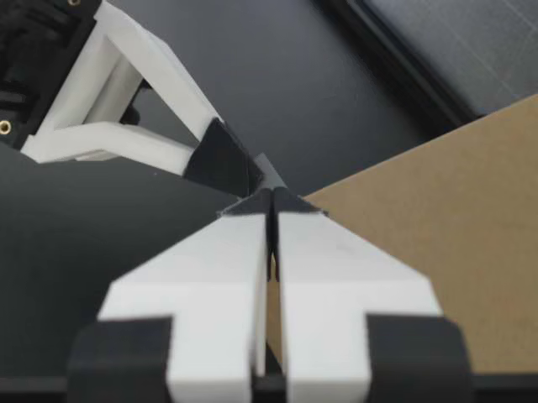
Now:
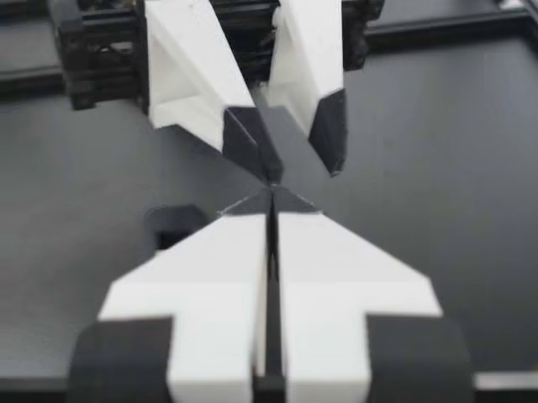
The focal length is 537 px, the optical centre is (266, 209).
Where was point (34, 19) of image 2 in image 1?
out of view
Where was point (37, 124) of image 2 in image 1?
out of view
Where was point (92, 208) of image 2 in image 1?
out of view
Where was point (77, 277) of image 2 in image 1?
out of view
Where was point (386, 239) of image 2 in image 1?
[88, 186]
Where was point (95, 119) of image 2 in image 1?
out of view
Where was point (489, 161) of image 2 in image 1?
[204, 64]
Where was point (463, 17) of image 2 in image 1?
out of view
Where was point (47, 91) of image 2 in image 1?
out of view
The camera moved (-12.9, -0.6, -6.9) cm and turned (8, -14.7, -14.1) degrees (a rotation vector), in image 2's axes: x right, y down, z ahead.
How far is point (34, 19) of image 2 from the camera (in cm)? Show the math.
Match in image 1: out of view, so can't triangulate
Depth ≈ 69.4 cm
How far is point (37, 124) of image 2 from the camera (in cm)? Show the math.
Match in image 1: out of view, so can't triangulate
Depth ≈ 57.3 cm
